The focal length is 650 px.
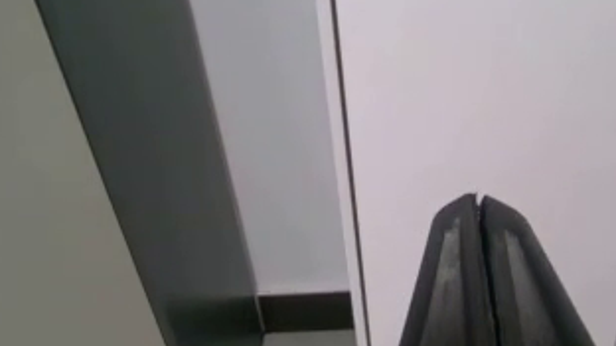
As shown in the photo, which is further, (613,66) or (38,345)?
(38,345)

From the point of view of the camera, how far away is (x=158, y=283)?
24.26 inches

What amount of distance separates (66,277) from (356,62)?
0.320 m

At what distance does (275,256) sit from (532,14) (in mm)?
565

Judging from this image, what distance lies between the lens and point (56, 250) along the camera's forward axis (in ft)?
1.922

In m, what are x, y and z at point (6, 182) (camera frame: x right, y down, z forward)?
(-0.225, 0.010, 0.552)

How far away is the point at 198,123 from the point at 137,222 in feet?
0.634

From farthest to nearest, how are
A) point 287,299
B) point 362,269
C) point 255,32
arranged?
point 287,299
point 255,32
point 362,269

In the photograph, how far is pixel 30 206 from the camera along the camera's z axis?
564mm

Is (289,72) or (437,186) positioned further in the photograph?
(289,72)

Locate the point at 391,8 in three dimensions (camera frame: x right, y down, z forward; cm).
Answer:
(5.6, -10.7, 44.6)

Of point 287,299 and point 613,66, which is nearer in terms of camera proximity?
point 613,66

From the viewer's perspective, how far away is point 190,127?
719mm

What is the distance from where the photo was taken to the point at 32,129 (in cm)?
52.4

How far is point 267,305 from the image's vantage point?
968mm

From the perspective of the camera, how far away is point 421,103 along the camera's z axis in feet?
1.581

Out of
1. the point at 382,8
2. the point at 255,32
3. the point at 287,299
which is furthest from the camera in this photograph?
the point at 287,299

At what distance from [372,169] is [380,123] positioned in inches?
1.59

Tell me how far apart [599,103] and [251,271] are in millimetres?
581

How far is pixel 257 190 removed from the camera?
0.864 metres

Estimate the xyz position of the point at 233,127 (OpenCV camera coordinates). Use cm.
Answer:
(-8.4, -5.1, 81.8)

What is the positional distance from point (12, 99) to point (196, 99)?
0.251 meters

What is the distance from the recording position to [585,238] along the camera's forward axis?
538 mm
